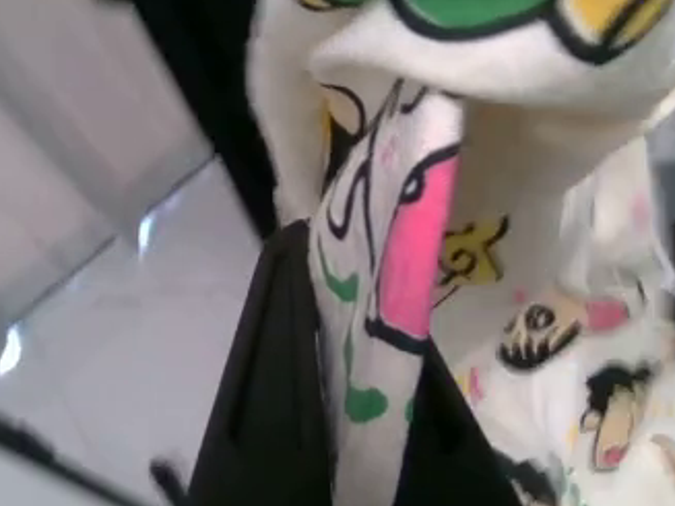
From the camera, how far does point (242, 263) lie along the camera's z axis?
144.8 centimetres

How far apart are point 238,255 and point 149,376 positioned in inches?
12.87

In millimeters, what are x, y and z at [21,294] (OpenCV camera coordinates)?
(-736, 97, 1495)

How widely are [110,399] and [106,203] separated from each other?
45.1cm

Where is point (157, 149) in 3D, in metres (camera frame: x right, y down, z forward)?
(-0.411, -0.237, 1.509)

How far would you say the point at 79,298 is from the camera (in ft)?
4.986

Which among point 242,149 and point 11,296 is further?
point 11,296

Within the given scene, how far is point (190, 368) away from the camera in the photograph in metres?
1.335

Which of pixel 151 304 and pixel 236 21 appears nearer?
pixel 236 21

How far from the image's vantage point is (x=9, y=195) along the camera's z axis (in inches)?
51.77

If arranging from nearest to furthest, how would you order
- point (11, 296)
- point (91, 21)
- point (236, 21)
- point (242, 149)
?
point (236, 21) → point (242, 149) → point (91, 21) → point (11, 296)

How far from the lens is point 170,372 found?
1.342 m

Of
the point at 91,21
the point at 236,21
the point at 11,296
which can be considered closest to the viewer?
the point at 236,21

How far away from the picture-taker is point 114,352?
1410 millimetres

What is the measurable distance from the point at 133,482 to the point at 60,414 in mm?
257

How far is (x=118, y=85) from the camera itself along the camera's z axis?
1342mm

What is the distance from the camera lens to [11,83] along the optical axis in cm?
118.8

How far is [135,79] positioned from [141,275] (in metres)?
0.442

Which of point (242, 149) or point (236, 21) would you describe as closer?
point (236, 21)

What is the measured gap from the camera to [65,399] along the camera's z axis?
1.372 m

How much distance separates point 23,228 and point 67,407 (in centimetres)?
39.8

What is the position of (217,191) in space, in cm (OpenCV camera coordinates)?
(-28.7, -14.9, 159.9)

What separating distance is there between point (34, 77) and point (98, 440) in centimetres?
72.2
